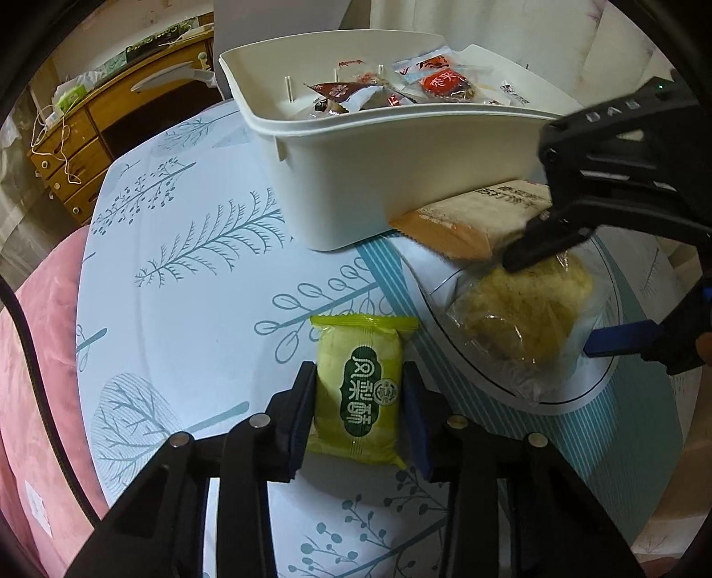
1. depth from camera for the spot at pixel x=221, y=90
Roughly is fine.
61 centimeters
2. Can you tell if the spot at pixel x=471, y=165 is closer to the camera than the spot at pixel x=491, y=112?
Nope
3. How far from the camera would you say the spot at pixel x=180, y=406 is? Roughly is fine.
12 centimeters
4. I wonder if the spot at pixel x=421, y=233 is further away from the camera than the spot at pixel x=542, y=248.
Yep
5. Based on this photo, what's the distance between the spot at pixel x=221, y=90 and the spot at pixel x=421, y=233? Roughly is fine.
92 centimeters
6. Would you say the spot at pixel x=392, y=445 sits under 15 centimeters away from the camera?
Yep
